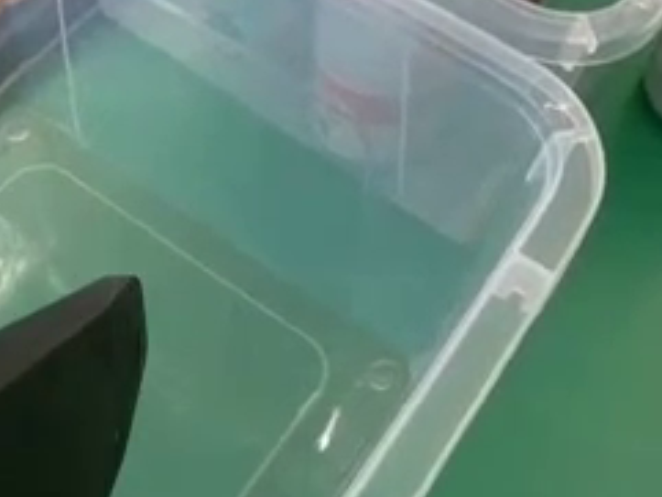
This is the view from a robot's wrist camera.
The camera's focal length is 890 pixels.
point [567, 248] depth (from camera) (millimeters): 195
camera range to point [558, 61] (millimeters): 227
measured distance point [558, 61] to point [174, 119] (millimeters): 154
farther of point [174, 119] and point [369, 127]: point [174, 119]
